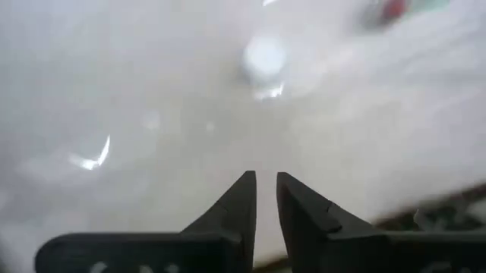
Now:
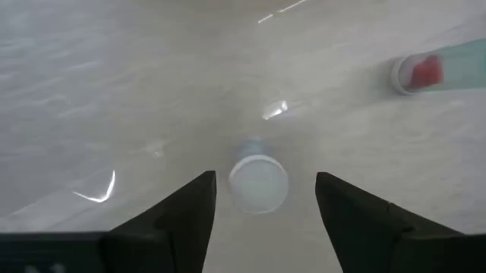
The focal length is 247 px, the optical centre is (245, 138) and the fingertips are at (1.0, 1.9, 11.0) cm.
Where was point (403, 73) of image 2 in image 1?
[378, 9]
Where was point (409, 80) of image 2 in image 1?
[382, 12]
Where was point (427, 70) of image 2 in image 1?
[394, 4]
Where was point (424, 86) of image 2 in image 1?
[392, 18]
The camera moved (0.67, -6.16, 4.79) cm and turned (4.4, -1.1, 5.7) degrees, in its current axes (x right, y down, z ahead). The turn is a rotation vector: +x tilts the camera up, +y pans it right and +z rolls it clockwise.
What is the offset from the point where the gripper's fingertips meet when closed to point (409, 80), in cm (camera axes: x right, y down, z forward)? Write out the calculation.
Match in image 1: (382, 12)
Lens distortion: small
With the camera's turn undone = (382, 12) rotated by (-4.4, 1.1, -5.7) degrees = (371, 21)
Shift in y = 21 - 80 = -59 px
Pixels from centre = 21 - 138 = -117 px
Depth = (focal length · move down - pixels from centre · move ahead) / shift = (247 · (-6.16) - (-117) · 4.79) / (-59) = (-1521.52 - (-560.43)) / (-59) = -961.09 / (-59) = 16.3 cm
Right of the camera ≈ 11.0 cm
Down from the camera ≈ -3.9 cm
From the fingertips = (right, down, depth) - fingertips = (11.0, -3.9, 16.3) - (1.0, 1.9, 11.0) = (10.0, -5.8, 5.3) cm
Would closing now pinch that exact spot? no
